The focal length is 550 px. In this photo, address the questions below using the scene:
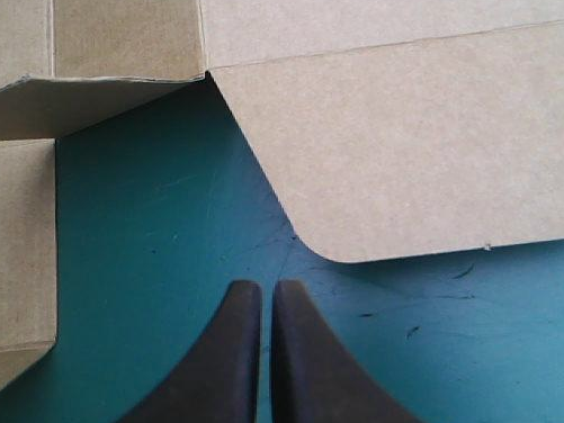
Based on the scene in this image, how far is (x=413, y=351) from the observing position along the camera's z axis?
0.760 ft

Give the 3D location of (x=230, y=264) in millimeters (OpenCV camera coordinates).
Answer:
(-24, 24, 253)

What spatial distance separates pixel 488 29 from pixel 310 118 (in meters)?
0.090

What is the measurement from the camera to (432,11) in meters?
0.247

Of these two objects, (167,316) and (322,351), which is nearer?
(322,351)

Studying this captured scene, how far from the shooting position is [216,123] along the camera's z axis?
268 millimetres

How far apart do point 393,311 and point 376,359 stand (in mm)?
21

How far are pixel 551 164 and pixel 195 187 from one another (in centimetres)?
15.0

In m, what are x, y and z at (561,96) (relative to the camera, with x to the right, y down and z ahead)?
(0.106, -0.044, 0.215)

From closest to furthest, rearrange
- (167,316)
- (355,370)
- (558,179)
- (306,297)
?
(355,370), (306,297), (558,179), (167,316)

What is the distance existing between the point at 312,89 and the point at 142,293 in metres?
0.121

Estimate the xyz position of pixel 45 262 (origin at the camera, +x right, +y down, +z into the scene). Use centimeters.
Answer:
(-11.5, 2.5, 27.0)

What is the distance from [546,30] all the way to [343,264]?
130mm

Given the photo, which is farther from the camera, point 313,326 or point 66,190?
point 66,190

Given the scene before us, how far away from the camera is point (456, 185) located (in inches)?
7.88

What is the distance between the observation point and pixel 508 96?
21.8 cm

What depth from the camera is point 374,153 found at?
211mm

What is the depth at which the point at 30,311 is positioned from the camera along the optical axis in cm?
26.6

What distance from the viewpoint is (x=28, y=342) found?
26.3cm

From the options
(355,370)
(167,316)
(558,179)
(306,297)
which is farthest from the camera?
(167,316)

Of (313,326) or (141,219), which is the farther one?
(141,219)

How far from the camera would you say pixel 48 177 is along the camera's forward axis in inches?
11.00

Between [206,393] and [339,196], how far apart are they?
0.132 m
